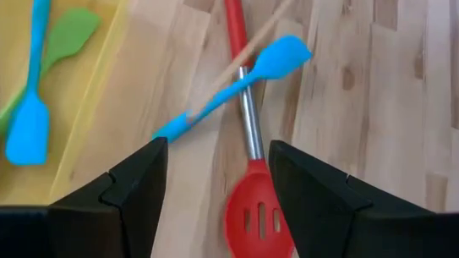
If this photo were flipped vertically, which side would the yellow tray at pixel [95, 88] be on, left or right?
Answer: left
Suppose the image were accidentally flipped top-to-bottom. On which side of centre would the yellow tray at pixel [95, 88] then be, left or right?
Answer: left
